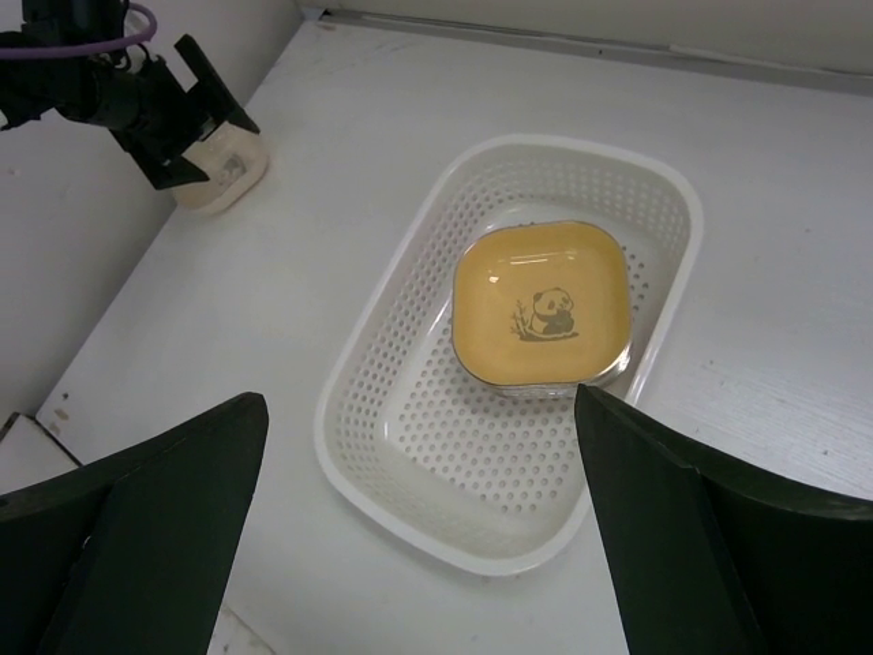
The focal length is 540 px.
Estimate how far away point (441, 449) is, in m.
0.496
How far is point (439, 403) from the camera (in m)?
0.513
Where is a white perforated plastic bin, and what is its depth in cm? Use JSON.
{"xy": [465, 470], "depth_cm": 48.2}
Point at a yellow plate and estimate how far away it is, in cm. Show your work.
Location: (540, 310)
Endpoints: (453, 307), (628, 301)
Span in pixels = sqrt((628 - 453)^2 + (307 - 301)^2) = 175 px
Real span: about 14.3 cm
Depth = focal length * real span / span in pixels = 540 * 14.3 / 175 = 44.1 cm
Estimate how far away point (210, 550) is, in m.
0.112
